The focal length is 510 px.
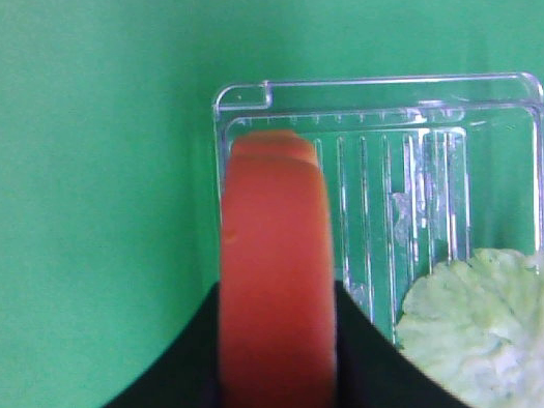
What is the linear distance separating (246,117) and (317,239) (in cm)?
11.8

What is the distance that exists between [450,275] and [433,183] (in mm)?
45

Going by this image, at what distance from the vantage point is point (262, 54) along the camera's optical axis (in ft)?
0.767

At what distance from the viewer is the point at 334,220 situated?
0.807ft

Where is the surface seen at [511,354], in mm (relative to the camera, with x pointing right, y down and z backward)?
(106, 67, -232)

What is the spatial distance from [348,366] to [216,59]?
17.8cm

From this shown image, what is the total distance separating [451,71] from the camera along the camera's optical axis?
250 millimetres

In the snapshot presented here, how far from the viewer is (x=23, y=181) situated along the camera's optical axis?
0.725 ft

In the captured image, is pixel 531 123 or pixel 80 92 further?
pixel 531 123

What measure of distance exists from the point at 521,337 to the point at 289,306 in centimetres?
18.5

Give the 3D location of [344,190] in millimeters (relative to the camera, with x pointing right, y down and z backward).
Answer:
(35, -7, -247)

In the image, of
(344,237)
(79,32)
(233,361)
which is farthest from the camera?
(344,237)

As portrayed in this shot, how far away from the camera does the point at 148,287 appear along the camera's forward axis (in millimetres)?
234

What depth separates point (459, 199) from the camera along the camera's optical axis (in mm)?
257

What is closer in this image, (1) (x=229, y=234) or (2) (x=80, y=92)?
(1) (x=229, y=234)

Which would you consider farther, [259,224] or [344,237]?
[344,237]

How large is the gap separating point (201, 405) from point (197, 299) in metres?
0.169

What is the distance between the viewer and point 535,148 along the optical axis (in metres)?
0.260

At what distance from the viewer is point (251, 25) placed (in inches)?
9.13

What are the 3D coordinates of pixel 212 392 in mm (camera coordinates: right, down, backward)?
(-9, 28, -77)

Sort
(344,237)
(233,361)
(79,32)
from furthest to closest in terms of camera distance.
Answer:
(344,237) > (79,32) > (233,361)

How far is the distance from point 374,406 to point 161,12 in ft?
0.659

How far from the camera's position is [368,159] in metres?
0.247
